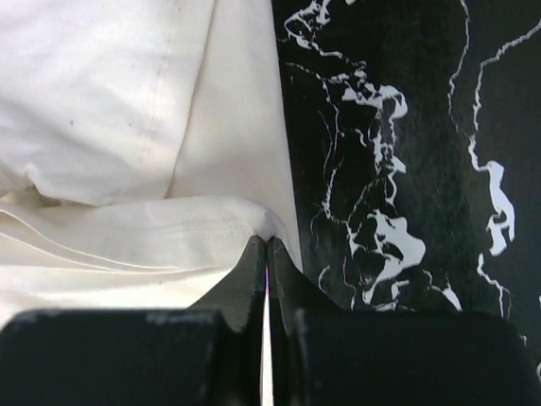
Distance of the spot at pixel [528, 14] from the lens? Tell me briefly.
Maybe 158 mm.
Estimate how far from the lens the spot at pixel [486, 67] is. Tell me briefly.
About 167 mm from the camera.
Compute the depth of the spot at pixel [389, 40] in camera coordinates. Answer in a sentence.
The depth is 168 mm.
